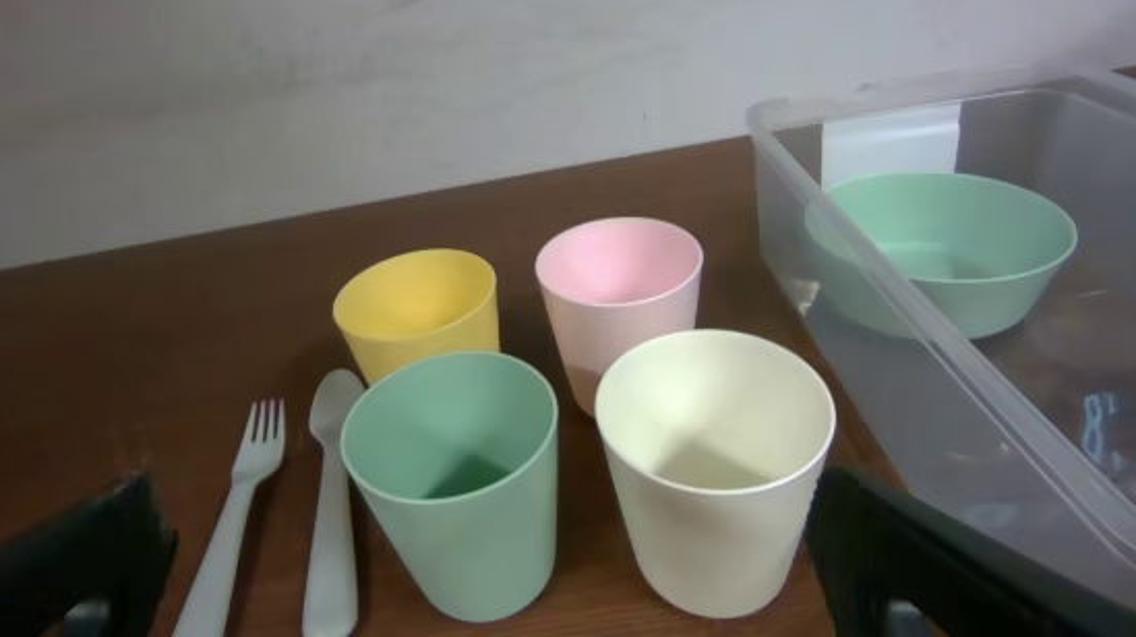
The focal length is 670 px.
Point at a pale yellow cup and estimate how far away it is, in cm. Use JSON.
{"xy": [414, 307], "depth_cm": 35.2}
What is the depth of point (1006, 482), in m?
0.207
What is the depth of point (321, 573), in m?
0.286
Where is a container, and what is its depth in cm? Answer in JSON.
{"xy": [1012, 412], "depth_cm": 19.2}
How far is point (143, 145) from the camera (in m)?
0.594
